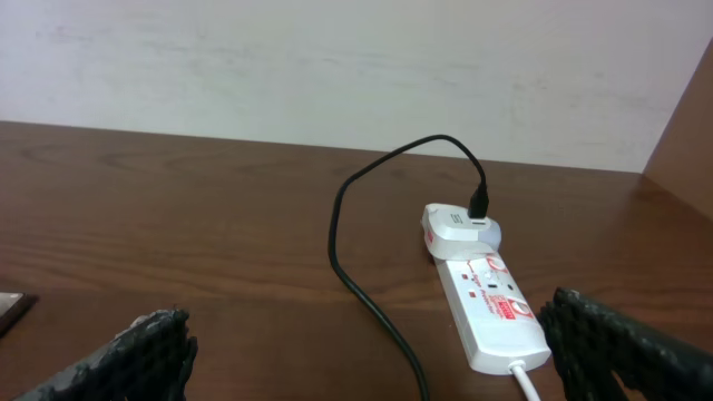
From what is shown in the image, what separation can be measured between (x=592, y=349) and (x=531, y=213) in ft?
1.508

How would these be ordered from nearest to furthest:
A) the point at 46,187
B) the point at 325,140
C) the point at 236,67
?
the point at 46,187
the point at 236,67
the point at 325,140

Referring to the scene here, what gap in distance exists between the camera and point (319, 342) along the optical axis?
0.282 metres

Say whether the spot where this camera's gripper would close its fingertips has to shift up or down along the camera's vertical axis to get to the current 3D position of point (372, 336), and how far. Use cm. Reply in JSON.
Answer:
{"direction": "down", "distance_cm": 7.7}

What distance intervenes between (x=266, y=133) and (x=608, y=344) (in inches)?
23.30

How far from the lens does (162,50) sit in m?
0.550

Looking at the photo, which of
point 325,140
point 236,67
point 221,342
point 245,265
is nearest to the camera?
point 221,342

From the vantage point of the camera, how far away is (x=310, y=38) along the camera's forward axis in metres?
0.540

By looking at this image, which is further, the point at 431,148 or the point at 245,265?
the point at 431,148

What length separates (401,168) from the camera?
22.21 inches

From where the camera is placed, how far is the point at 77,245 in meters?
0.346

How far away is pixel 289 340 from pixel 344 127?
399 millimetres

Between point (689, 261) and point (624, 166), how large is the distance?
26.5 cm

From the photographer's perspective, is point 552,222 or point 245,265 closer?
point 245,265

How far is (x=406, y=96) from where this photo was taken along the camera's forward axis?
580 mm

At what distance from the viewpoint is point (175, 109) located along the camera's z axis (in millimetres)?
592

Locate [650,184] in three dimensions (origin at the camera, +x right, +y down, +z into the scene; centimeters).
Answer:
(51.0, -2.4, 61.4)

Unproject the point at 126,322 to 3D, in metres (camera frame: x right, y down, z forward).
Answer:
(-0.177, 0.097, 0.279)

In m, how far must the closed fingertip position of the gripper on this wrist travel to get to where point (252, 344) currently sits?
0.210

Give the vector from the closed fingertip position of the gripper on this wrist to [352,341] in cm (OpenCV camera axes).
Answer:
(0.0, 7.9, 19.2)

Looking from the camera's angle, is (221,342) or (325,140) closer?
(221,342)

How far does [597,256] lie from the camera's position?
0.418m

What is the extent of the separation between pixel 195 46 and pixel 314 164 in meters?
0.256

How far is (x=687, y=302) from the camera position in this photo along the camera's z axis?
0.365 meters

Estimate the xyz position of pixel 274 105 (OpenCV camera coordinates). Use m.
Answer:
(-0.127, -0.152, 0.588)

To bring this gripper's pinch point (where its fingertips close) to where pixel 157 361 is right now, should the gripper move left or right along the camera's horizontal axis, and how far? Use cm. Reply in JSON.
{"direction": "left", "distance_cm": 4.6}

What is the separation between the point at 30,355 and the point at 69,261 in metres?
0.100
